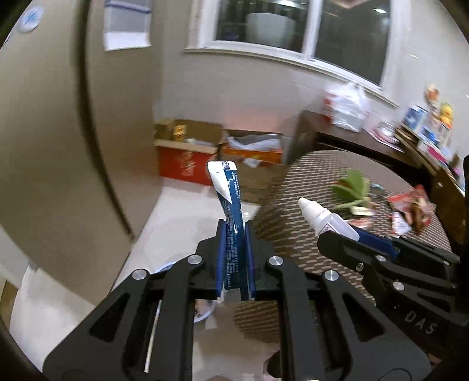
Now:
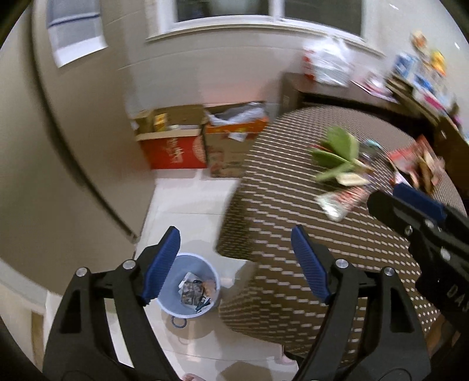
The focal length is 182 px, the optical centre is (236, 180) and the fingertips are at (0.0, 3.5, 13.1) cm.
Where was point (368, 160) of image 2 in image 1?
[373, 199]
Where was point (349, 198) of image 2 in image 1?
[358, 226]
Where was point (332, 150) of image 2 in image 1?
[351, 187]
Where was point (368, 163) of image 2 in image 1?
[373, 201]
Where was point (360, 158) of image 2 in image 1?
[368, 196]
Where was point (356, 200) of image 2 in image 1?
[363, 228]
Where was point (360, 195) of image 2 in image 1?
[365, 225]
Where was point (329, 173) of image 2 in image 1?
[345, 205]
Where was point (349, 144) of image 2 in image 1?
[363, 185]
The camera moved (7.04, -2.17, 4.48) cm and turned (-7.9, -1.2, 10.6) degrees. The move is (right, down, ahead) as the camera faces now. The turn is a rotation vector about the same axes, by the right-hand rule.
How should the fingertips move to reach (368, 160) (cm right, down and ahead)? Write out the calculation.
Match in image 1: (373, 199)
Lens distortion: too large to triangulate
Depth by eye ≈ 24.6 cm
Right of the camera ≈ 22.6 cm
Down from the camera ≈ -3.5 cm
Offset = (right, down, depth) - fingertips = (22.6, -3.5, 24.6) - (0.0, 3.5, 13.1) = (22.6, -7.0, 11.5) cm
Between the fingers? no
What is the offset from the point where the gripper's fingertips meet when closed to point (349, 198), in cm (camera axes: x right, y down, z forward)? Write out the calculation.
Match in image 1: (358, 226)
Lens distortion: too large to triangulate
Depth by eye ≈ 20.6 cm
Right of the camera ≈ 15.0 cm
Down from the camera ≈ 2.4 cm
Offset = (right, down, depth) - fingertips = (15.0, 2.4, 20.6) - (0.0, 3.5, 13.1) = (15.0, -1.1, 7.5) cm
Between the fingers? no
